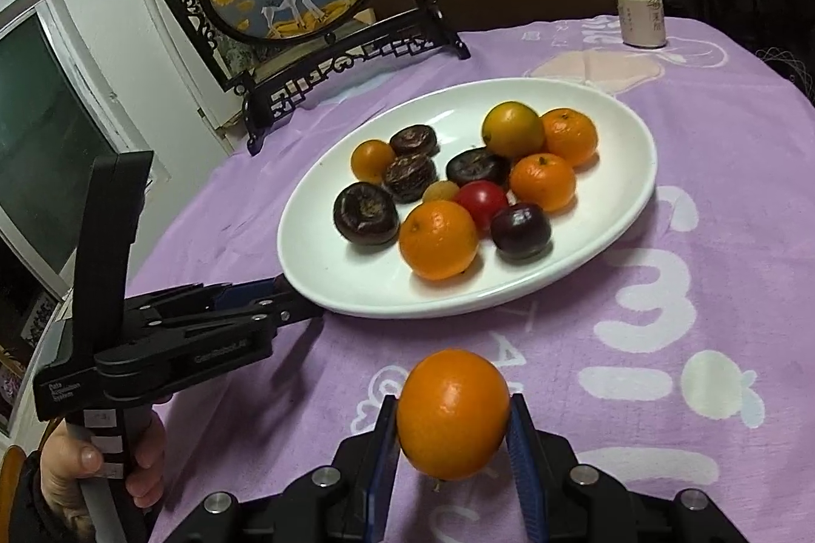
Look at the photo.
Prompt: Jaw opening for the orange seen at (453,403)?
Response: 0.033 meters.

